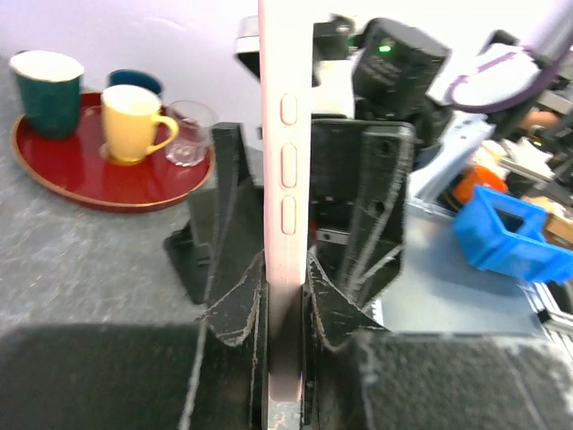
Comparing the point at column 92, row 58 with the point at column 302, row 266, the nearer to the camera is the point at column 302, row 266.
Comparing the point at column 36, row 212 with the point at column 414, row 246, the nearer to the camera is the point at column 36, row 212.
Comparing the point at column 176, row 247 with the point at column 440, row 354, the nearer to the camera is the point at column 440, row 354.
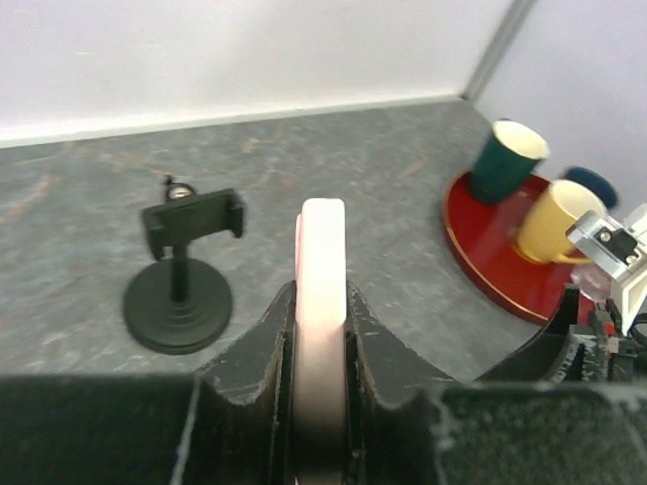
Comparing the point at column 221, row 70 with the point at column 53, row 341, the nearer to the camera is the point at column 53, row 341.
Comparing the point at column 478, row 79 with the point at column 162, row 253, the nearer to the camera is the point at column 162, row 253.
Comparing the point at column 168, row 210 with the point at column 374, row 34, the nearer to the camera is the point at column 168, row 210.
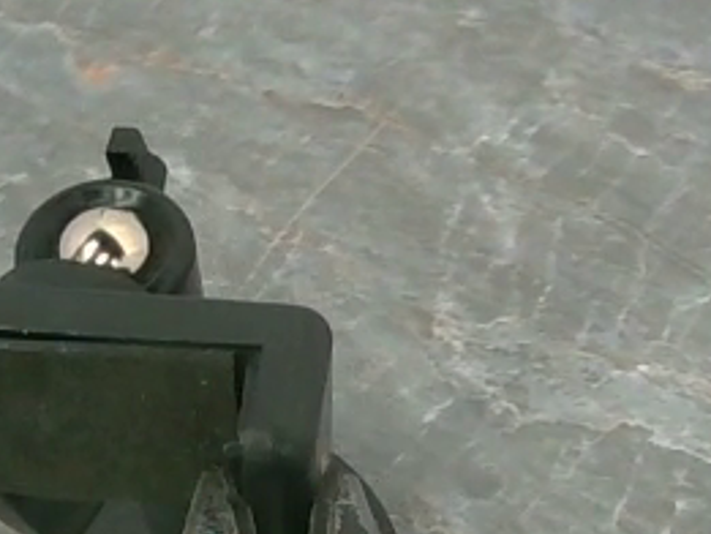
Comparing the point at column 597, row 333 with the point at column 254, row 464, the nearer to the camera is the point at column 254, row 464.
Comparing the point at column 456, row 6 with the point at column 619, row 382, the nearer to the camera is the point at column 619, row 382.
